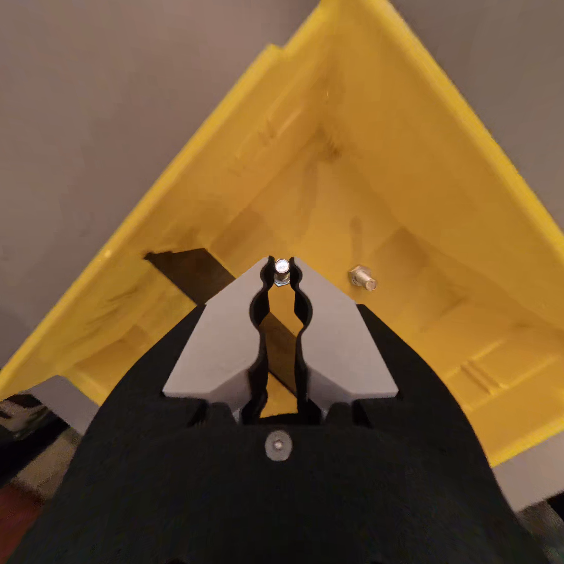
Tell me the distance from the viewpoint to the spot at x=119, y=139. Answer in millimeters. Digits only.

195

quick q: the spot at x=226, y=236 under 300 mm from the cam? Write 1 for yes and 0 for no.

1

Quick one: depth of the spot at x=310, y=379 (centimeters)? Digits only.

7.0

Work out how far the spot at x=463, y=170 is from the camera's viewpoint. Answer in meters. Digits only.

0.102

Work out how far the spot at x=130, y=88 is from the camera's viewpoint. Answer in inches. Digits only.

7.3

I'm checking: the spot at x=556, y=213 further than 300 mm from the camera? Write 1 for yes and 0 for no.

0

